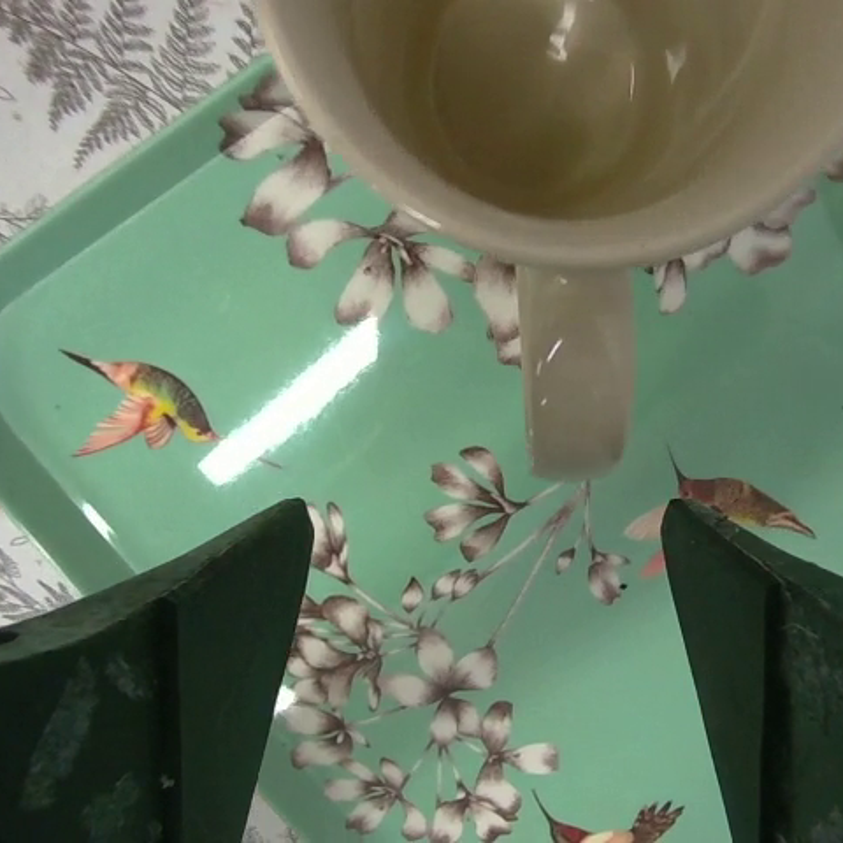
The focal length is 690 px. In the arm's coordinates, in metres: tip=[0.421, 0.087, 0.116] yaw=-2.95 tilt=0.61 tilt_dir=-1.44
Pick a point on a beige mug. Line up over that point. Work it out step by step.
Beige mug: at (585, 141)
Where the gripper would land: (473, 408)
Offset right in the image ≈ 0.036 m
Offset up in the image ≈ 0.088 m
Image right, in the arm's axes = (cos(yaw), sin(yaw)) = (cos(-2.95), sin(-2.95)) = (-0.982, -0.190)
Image up, in the arm's axes = (-sin(yaw), cos(yaw)) = (0.190, -0.982)
Move = offset right × image right + offset up × image up = 0.036 × (-0.982, -0.190) + 0.088 × (0.190, -0.982) = (-0.019, -0.093) m
Goal = tip + move = (0.421, 0.087) + (-0.019, -0.093) = (0.402, -0.006) m
Distance to move = √((-0.019)² + (-0.093)²) = 0.095 m
Lined up to begin with (within 0.02 m)? 0.095 ≥ 0.02, so no
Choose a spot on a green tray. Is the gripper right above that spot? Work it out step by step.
Green tray: at (489, 659)
Where the gripper would land: (473, 408)
Offset right in the image ≈ 0.005 m
Offset up in the image ≈ -0.106 m
Image right, in the arm's axes = (cos(yaw), sin(yaw)) = (cos(-2.95), sin(-2.95)) = (-0.982, -0.190)
Image up, in the arm's axes = (-sin(yaw), cos(yaw)) = (0.190, -0.982)
Move = offset right × image right + offset up × image up = 0.005 × (-0.982, -0.190) + (-0.106) × (0.190, -0.982) = (-0.025, 0.103) m
Goal = tip + move = (0.421, 0.087) + (-0.025, 0.103) = (0.396, 0.190) m
Distance to move = √((-0.025)² + 0.103²) = 0.106 m
Lined up (within 0.02 m)? 0.106 ≥ 0.02, so no
